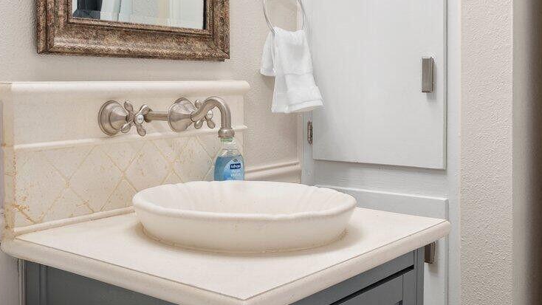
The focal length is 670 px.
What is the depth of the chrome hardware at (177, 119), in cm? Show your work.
Edges: (97, 114), (231, 118)
Real size ~ 27.3 cm
Size in pixels = sqrt((231 - 97)**2 + (118 - 114)**2) = 134 px
Depth = focal length * real size / size in pixels = 670 * 27.3 / 134 = 136.5 cm
